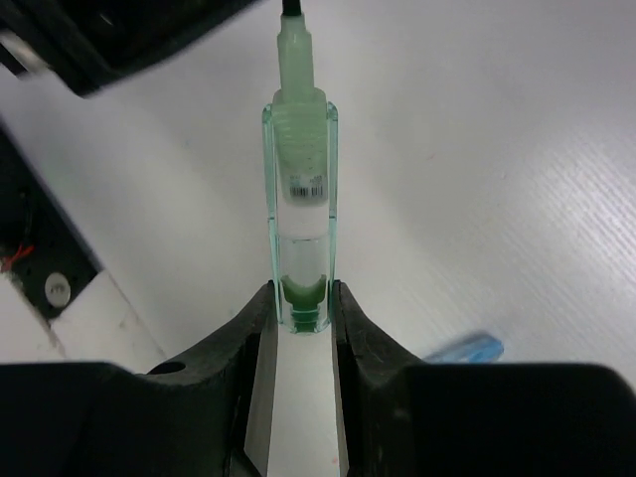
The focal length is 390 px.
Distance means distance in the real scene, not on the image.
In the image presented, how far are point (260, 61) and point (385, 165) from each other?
11.9 cm

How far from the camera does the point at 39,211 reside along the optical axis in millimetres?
348

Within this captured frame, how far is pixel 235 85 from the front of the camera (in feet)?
0.945

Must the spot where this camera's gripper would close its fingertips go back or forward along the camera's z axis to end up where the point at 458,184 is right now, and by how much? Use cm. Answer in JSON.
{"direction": "forward", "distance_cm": 9.1}

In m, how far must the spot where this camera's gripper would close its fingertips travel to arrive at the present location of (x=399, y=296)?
0.122

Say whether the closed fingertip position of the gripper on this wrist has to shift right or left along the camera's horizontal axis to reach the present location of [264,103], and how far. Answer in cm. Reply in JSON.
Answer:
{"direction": "left", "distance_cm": 3.4}

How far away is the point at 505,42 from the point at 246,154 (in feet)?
0.593

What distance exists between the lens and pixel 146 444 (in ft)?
0.097

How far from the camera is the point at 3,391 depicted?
0.032 m

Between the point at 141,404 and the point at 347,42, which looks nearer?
the point at 141,404

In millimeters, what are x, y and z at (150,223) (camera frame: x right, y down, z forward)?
(-139, -15, 321)

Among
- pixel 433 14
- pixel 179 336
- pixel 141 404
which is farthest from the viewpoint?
pixel 179 336

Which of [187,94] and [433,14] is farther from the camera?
[187,94]

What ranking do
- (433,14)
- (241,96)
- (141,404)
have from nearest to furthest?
(141,404) → (433,14) → (241,96)

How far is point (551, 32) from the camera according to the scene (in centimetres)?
22.0

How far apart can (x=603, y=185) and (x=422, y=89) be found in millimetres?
116

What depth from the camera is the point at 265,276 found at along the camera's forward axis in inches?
11.32

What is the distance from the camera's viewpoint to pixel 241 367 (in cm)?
7.3

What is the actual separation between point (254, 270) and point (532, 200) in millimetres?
189

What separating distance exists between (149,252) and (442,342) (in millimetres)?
237

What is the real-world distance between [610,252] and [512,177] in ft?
0.220

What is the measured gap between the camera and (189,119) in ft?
0.994

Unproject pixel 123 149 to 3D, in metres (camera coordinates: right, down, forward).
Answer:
(-0.164, -0.077, 0.326)

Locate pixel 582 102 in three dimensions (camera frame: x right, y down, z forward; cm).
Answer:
(14.7, -7.7, 21.6)

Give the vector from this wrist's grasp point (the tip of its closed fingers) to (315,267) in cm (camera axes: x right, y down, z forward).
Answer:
(0.4, -1.0, -0.8)

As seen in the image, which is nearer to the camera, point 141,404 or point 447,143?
point 141,404

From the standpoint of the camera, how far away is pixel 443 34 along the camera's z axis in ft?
0.782
